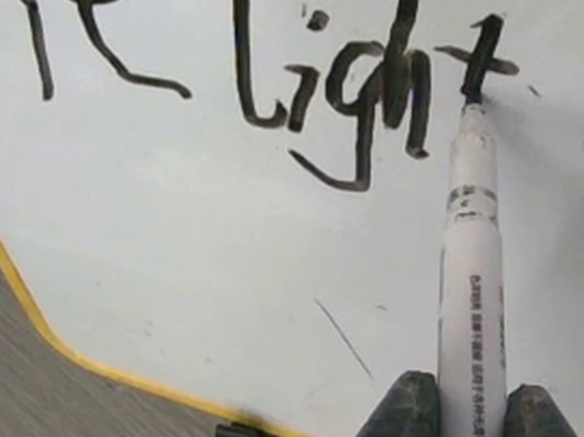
Is it the surface at [104, 173] or the surface at [440, 22] that's farther from the camera? -> The surface at [104, 173].
When you look at this picture and think about how far things are from the camera, which would you say is nearer, the surface at [263, 319] or the surface at [520, 360]? -> The surface at [520, 360].
I'd like the distance from the camera to the surface at [16, 326]. -> 389 millimeters.
Need depth of the surface at [298, 160] from the camera. -> 217 millimeters.
distance from camera to the surface at [54, 24]? -> 220 millimeters.
